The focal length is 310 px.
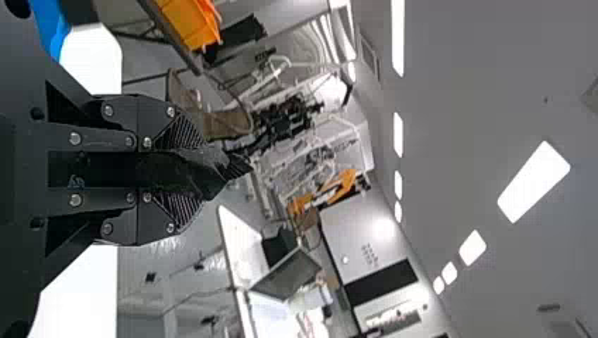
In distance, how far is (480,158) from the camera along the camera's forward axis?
3.410 m

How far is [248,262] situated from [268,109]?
232.3cm

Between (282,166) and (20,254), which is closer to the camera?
(20,254)

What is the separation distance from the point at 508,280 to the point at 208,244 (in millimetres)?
3951

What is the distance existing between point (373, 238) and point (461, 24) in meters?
6.665

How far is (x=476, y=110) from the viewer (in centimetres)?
309.1

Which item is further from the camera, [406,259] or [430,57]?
[406,259]

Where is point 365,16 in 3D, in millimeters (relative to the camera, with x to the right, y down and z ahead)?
(1003, -2450, 4922)

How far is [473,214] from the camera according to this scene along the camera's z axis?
4252 mm

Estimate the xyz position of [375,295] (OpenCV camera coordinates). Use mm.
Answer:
(1949, 3462, 8261)

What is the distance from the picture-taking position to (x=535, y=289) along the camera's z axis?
3.481m

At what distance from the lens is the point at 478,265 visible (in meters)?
4.813

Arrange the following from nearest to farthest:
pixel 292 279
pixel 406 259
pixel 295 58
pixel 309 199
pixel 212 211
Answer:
pixel 292 279
pixel 212 211
pixel 295 58
pixel 309 199
pixel 406 259

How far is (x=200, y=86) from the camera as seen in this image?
13.159 feet

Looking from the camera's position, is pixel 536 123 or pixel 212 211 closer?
pixel 536 123

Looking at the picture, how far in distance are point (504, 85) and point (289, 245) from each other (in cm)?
232.2

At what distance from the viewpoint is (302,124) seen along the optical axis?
3424 mm

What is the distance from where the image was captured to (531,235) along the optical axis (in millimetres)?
3116

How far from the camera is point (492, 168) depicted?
10.693ft

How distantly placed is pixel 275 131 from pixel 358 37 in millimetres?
3352

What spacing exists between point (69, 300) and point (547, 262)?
3.877m

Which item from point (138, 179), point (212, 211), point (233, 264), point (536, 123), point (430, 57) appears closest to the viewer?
point (138, 179)

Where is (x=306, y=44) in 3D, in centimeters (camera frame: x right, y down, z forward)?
(4.9, -206.8, 511.9)
